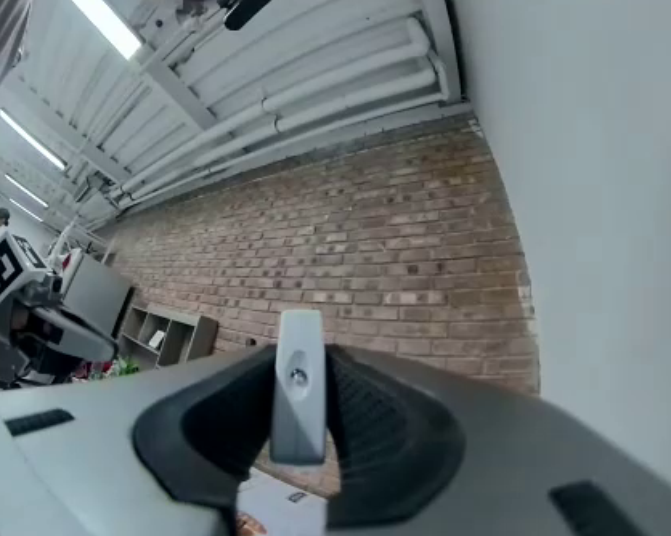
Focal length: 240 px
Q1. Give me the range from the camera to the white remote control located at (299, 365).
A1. 3.9 in

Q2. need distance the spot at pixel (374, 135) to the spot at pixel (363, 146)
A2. 4.4 in

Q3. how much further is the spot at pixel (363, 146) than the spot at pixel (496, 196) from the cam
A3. 17.6 in

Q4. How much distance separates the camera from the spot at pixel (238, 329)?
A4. 46.5 in

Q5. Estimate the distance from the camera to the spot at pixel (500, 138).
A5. 33.6 in

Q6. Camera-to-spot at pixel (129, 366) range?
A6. 32.9 in

